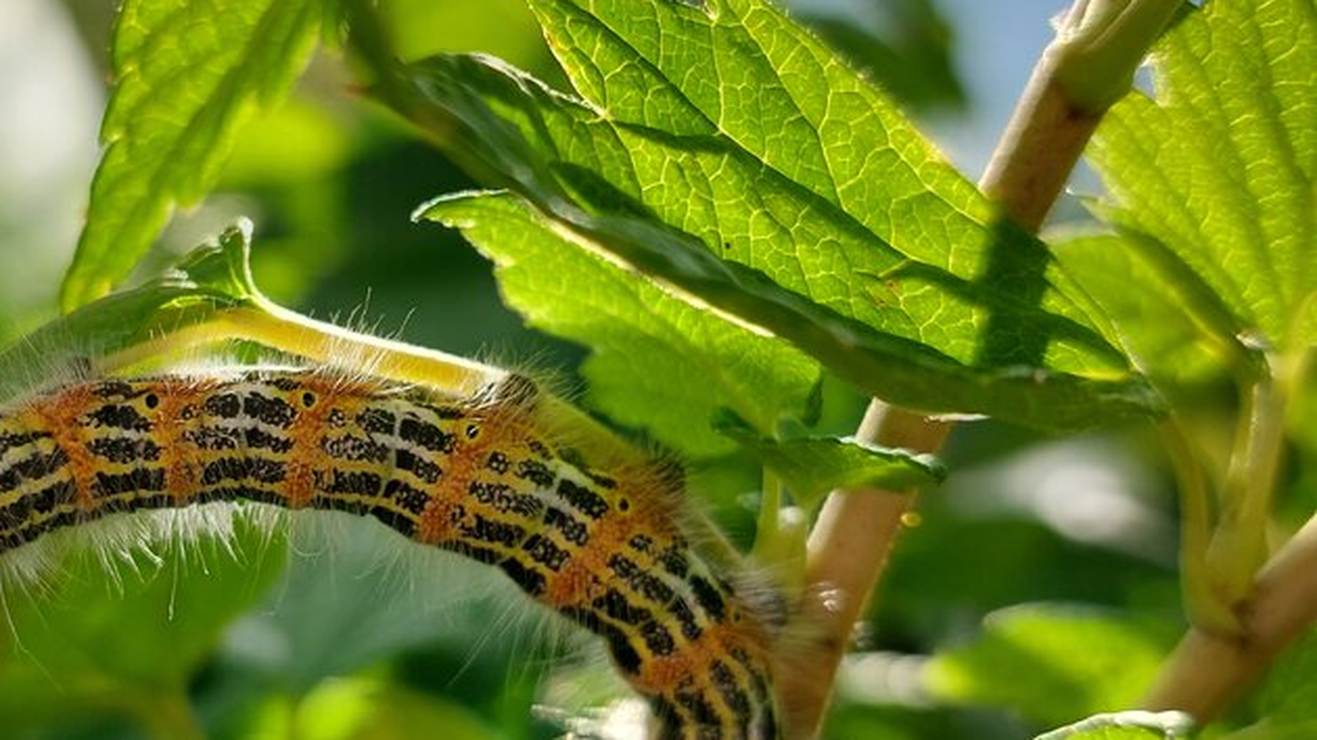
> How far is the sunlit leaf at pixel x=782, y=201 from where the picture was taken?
9.6 cm
